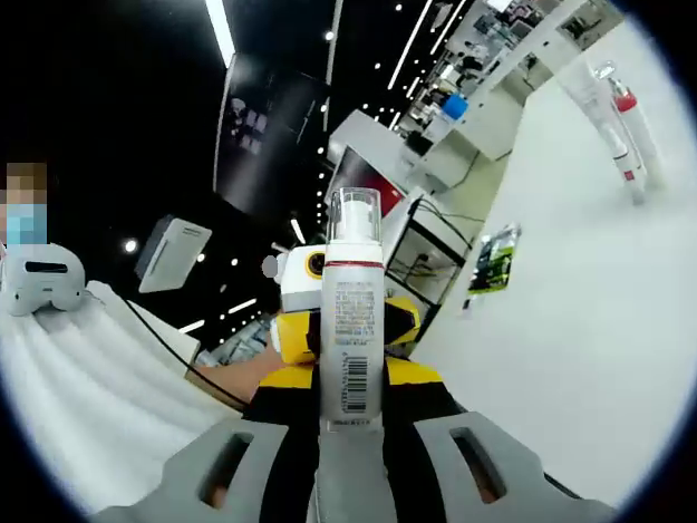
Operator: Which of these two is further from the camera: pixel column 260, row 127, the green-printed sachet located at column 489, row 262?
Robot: Pixel column 260, row 127 is further away.
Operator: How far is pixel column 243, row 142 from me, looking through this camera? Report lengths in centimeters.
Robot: The depth is 64.6 centimeters.
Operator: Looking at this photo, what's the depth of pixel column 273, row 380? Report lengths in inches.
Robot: The depth is 3.4 inches.
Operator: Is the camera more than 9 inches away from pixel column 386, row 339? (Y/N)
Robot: N
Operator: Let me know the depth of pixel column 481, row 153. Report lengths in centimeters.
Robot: I'd estimate 310.4 centimeters.
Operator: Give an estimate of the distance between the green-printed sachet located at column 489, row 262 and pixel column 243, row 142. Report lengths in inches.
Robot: Around 30.5 inches.
